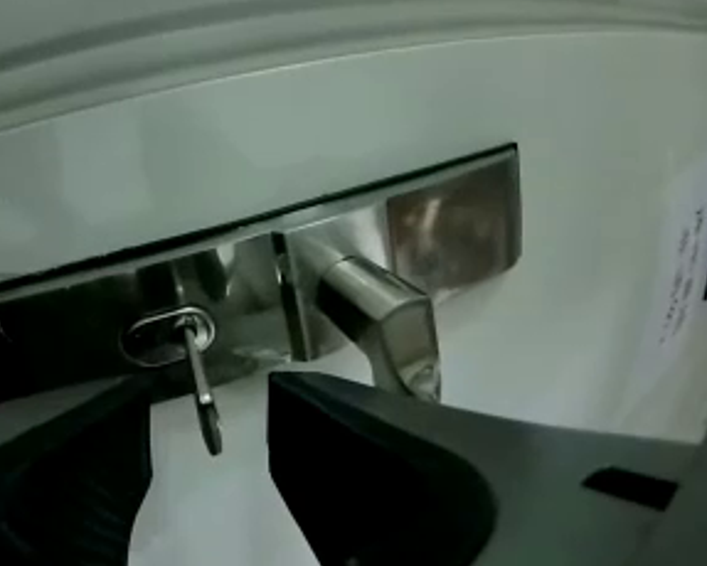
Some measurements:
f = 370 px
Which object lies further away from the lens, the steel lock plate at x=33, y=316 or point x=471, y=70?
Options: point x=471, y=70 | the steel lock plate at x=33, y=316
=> point x=471, y=70
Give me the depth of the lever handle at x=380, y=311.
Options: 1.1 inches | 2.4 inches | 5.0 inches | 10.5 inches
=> 5.0 inches
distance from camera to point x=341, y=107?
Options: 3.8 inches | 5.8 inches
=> 5.8 inches
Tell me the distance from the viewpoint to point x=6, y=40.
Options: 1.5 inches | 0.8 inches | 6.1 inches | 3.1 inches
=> 3.1 inches
